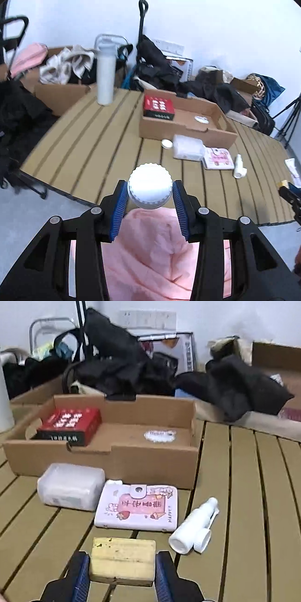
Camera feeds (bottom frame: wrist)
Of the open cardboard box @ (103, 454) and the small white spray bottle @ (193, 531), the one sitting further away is the open cardboard box.
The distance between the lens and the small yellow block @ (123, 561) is 122 mm.
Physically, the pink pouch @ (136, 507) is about 105 mm in length.
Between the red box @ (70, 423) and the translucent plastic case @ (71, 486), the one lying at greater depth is the red box.
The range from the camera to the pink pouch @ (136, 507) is 339 mm.
